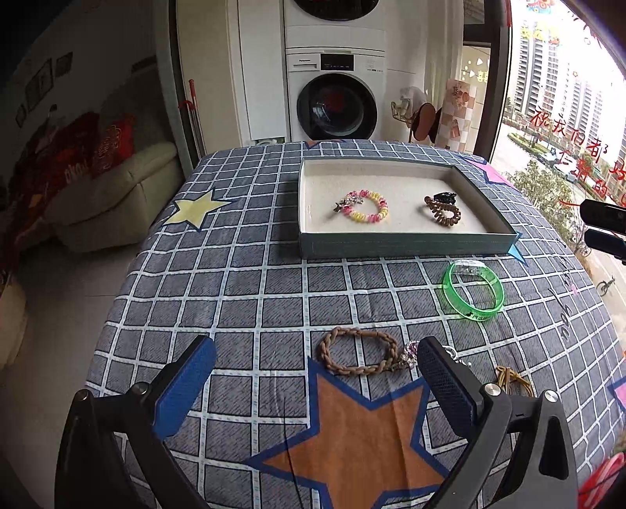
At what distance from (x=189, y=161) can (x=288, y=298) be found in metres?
1.304

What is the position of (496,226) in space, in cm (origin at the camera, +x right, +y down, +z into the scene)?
(26.7, -6.1, 28.0)

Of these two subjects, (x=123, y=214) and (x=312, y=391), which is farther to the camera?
(x=123, y=214)

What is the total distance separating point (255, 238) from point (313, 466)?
0.250 meters

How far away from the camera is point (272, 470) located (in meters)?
0.124

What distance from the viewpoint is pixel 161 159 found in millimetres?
950

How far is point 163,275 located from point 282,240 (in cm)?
15.4

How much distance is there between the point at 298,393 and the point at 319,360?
3.3cm

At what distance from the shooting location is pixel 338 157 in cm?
38.2

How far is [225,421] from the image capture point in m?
0.148

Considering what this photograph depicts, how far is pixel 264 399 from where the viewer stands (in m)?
0.162

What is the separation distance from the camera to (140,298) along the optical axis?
23.0 centimetres

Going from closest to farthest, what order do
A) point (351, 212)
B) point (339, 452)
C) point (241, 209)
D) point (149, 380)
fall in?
point (339, 452), point (149, 380), point (351, 212), point (241, 209)

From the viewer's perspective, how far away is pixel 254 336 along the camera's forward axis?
19.8cm

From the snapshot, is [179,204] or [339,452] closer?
[339,452]

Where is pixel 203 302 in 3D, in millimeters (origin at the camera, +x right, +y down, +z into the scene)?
(-113, 35, 224)

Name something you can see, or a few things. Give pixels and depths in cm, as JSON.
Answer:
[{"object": "table", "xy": [243, 274], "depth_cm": 25.0}]

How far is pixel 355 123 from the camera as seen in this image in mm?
1189
